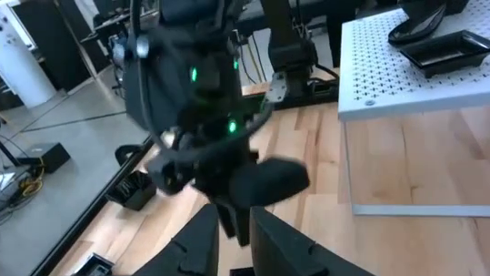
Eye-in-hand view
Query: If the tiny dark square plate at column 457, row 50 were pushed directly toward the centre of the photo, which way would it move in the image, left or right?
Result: left
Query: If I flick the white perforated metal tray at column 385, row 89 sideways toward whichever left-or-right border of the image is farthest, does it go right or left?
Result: left
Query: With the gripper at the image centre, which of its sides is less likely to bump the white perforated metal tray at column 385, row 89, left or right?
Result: left
